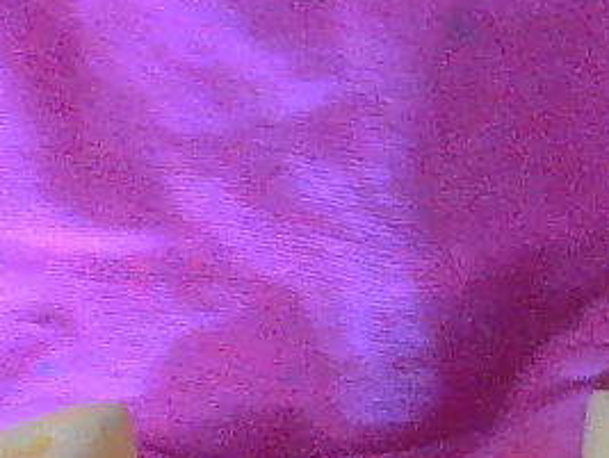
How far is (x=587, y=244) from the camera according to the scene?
0.350 ft

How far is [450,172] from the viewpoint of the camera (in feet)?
0.361

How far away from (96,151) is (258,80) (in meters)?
0.026

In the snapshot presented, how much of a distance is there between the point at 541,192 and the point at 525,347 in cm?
2.0

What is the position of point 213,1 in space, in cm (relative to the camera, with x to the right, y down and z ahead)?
(-1.2, -2.9, 11.2)

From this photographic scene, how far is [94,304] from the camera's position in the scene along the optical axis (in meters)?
0.133

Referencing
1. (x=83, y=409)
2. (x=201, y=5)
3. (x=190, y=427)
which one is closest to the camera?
(x=83, y=409)

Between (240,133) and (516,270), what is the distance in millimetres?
39

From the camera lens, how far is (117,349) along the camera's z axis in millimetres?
134

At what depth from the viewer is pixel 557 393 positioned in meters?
0.110

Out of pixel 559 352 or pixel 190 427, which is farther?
pixel 190 427

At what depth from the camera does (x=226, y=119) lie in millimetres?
117

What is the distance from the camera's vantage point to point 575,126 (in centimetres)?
10.3

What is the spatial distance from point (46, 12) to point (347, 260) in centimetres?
5.2

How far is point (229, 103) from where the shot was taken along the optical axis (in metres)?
0.116

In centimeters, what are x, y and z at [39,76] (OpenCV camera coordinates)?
(-3.6, -2.1, 12.2)

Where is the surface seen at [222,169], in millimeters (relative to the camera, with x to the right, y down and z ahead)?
(-11, -8, 120)

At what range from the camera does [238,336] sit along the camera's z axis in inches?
5.00

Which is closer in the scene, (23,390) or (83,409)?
(83,409)

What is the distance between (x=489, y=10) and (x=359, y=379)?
0.172 feet

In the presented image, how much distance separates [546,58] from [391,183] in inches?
0.99

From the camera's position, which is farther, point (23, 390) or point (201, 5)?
point (23, 390)

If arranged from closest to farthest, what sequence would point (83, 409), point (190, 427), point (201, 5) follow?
1. point (83, 409)
2. point (201, 5)
3. point (190, 427)
